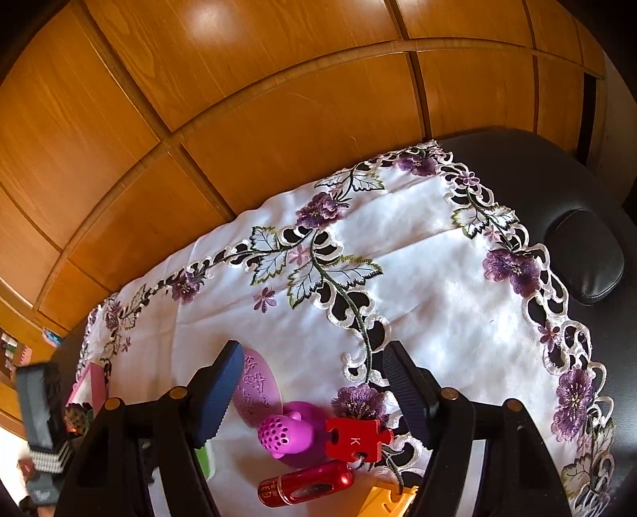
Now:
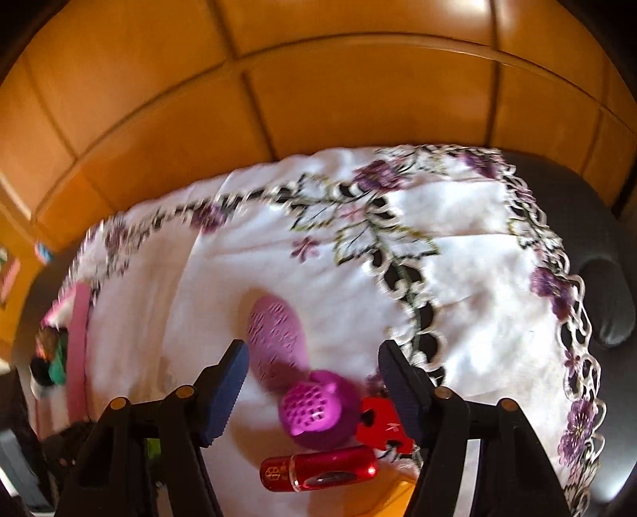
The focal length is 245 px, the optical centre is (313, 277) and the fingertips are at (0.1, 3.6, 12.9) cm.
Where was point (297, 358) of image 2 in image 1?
[268, 396]
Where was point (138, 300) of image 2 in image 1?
[143, 369]
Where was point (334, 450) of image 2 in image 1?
[315, 466]
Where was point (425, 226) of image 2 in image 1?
[366, 249]
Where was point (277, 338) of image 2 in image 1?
[249, 383]
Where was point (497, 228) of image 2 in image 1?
[441, 225]
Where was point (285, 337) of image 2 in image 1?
[255, 381]
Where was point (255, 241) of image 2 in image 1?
[224, 302]
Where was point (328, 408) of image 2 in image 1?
[292, 433]
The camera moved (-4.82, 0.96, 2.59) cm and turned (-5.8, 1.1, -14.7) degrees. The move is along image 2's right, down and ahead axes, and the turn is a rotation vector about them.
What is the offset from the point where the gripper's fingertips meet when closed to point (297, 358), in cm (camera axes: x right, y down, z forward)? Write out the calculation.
Same point in image 1: (268, 396)
Lens distortion: too large to triangulate
Depth by eye ≈ 15.3 cm
Right of the camera = (x − centre x) × depth / focal length = (297 − 313) × 15.3 / 245 = -1.0 cm
Down from the camera = (y − centre y) × depth / focal length = (358 − 277) × 15.3 / 245 = 5.1 cm
From the fingertips = (right, down, depth) − fingertips = (-1.0, 5.1, 15.3) − (0.1, 3.6, 12.9) = (-1.1, 1.5, 2.4) cm
Between the fingers? no
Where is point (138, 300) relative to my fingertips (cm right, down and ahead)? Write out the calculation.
Same point in image 1: (143, 369)
Lens distortion: too large to triangulate
Depth by eye ≈ 22.9 cm
Right of the camera ≈ -20.1 cm
Down from the camera ≈ 2.5 cm
From the fingertips = (right, down, depth) − fingertips = (-20.1, 2.5, 22.9) − (0.1, 3.6, 12.9) = (-20.2, -1.1, 10.0) cm
Between the fingers? no
